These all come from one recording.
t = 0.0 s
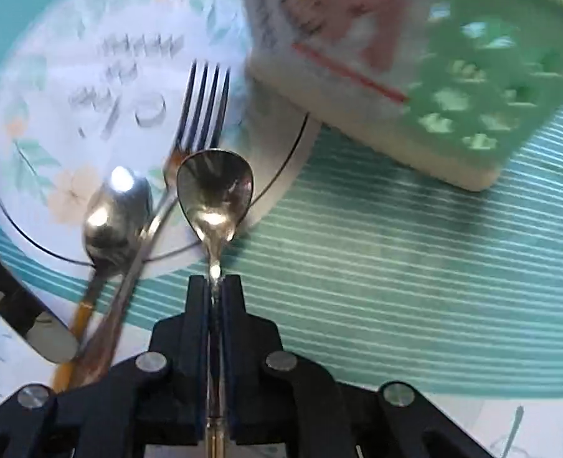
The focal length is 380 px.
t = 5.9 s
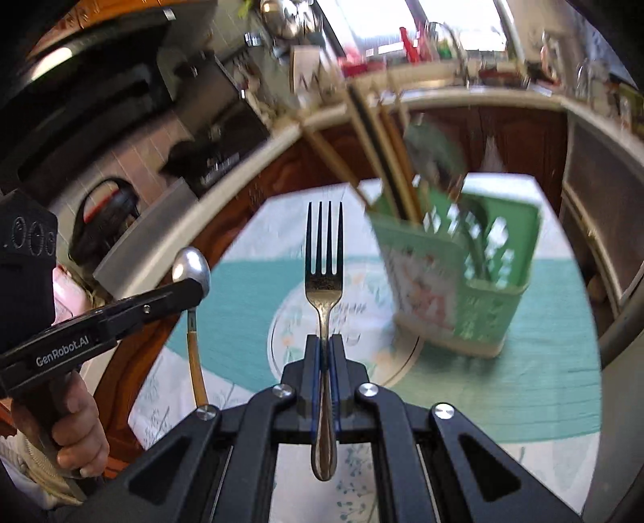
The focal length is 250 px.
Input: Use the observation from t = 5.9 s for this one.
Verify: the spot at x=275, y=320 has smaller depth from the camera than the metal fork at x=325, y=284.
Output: No
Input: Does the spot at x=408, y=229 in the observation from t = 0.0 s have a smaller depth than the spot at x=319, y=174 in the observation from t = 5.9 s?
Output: Yes
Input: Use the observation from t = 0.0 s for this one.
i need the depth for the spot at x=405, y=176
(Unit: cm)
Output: 15.0 centimetres
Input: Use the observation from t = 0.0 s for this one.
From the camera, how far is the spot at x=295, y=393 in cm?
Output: 7.4 centimetres
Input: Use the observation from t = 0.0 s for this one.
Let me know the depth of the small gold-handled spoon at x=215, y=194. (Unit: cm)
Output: 13.6 centimetres
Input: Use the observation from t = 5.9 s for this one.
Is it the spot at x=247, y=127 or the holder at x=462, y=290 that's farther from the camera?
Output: The spot at x=247, y=127
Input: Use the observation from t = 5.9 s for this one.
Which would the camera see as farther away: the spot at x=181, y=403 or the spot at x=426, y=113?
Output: The spot at x=426, y=113
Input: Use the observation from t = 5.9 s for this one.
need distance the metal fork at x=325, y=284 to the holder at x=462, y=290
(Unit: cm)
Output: 10.0 centimetres
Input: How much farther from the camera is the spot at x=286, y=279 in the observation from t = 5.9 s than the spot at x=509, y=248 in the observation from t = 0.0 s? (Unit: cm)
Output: 25.0 centimetres
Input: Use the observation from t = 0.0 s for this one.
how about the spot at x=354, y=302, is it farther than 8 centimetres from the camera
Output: Yes
